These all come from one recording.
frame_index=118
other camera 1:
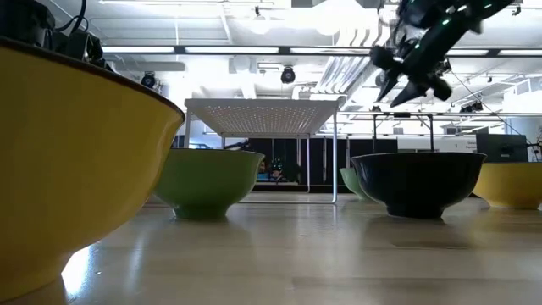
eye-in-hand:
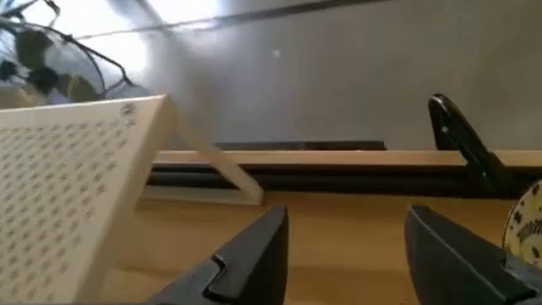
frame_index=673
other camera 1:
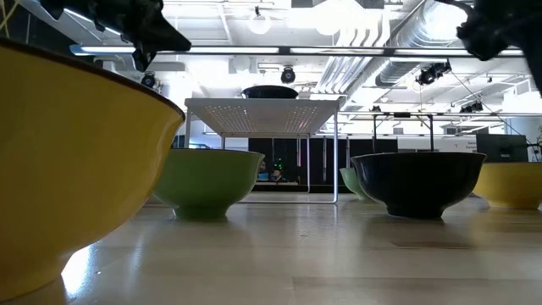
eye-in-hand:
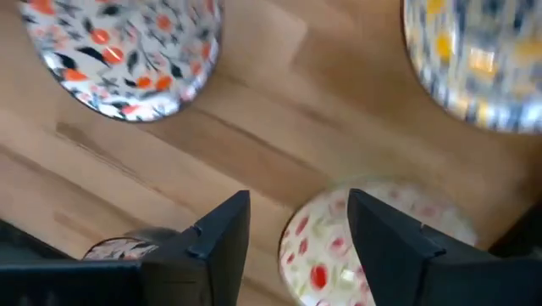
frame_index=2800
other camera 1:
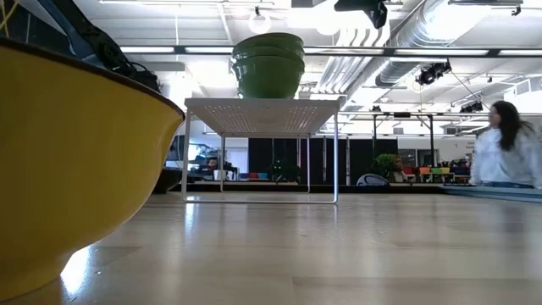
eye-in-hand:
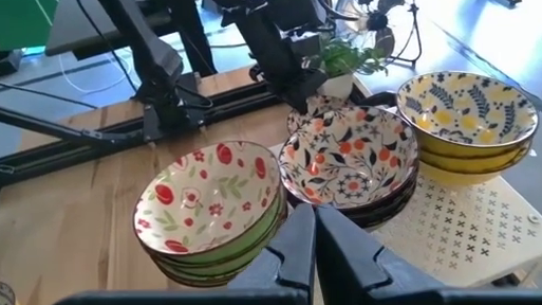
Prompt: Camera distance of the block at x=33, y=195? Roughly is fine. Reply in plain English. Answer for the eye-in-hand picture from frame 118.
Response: That's 11 inches.

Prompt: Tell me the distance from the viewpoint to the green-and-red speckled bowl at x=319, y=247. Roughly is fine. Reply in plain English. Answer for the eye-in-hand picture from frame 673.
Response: Estimated at 9 inches.

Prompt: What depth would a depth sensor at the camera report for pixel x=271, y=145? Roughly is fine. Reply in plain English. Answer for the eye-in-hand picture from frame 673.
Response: It's 8 inches away.

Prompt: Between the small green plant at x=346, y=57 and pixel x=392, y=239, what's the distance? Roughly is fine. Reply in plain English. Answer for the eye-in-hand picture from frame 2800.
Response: That's roughly 16 inches.

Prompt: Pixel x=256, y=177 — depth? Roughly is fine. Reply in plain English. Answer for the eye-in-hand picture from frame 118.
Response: Approximately 15 inches.

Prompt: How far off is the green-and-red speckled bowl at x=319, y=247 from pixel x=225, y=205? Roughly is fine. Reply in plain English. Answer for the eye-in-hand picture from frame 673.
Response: Straight line: 7 inches.

